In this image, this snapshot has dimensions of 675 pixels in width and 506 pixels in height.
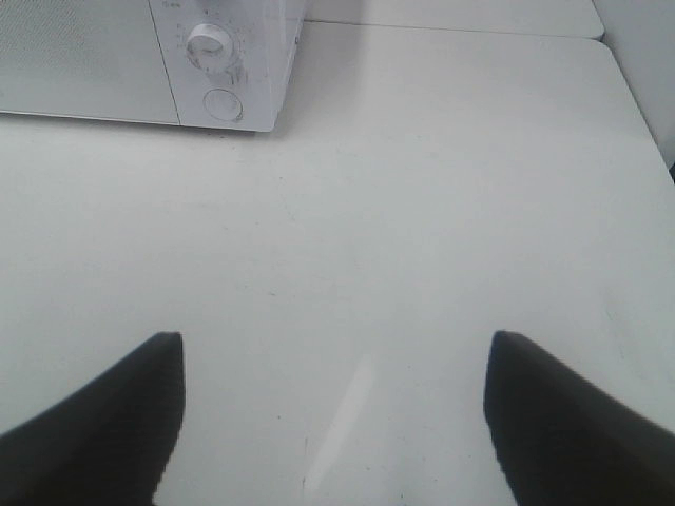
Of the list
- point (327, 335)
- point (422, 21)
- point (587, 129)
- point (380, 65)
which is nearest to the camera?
point (327, 335)

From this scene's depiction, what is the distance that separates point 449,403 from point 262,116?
1.010ft

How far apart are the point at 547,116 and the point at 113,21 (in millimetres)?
438

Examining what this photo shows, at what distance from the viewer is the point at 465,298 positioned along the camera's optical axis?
0.420 meters

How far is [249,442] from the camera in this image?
347mm

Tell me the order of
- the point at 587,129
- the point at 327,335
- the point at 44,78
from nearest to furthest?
the point at 327,335
the point at 44,78
the point at 587,129

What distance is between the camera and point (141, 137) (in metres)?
0.536

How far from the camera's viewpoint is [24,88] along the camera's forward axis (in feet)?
1.649

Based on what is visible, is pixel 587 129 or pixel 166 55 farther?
pixel 587 129

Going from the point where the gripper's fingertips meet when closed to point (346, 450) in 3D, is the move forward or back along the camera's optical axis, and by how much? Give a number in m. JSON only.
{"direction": "forward", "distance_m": 0.224}

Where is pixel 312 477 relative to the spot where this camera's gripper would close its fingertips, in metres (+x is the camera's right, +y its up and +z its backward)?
(-0.016, -0.123, -0.213)

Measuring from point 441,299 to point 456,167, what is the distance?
0.159 meters

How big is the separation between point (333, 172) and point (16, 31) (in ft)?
0.986

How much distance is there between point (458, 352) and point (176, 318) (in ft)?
0.701

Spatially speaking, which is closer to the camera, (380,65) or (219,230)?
(219,230)

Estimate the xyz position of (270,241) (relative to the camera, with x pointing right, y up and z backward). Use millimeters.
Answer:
(-58, -8, -453)

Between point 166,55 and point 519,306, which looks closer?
point 519,306

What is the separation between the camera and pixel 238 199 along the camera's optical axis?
0.484 meters

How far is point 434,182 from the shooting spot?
1.651ft

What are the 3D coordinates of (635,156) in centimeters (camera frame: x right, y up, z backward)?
(30.0, 7.7, -53.6)

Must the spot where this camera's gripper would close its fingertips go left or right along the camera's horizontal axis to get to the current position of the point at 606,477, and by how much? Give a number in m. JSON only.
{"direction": "right", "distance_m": 0.038}

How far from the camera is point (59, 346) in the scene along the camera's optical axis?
1.273 ft

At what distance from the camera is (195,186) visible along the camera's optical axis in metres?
0.495

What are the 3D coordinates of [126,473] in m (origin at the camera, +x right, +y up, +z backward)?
(-0.035, -0.040, -0.088)

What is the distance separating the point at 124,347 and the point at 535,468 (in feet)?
1.149

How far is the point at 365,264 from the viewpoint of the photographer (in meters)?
0.440

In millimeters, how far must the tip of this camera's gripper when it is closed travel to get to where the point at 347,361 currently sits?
271
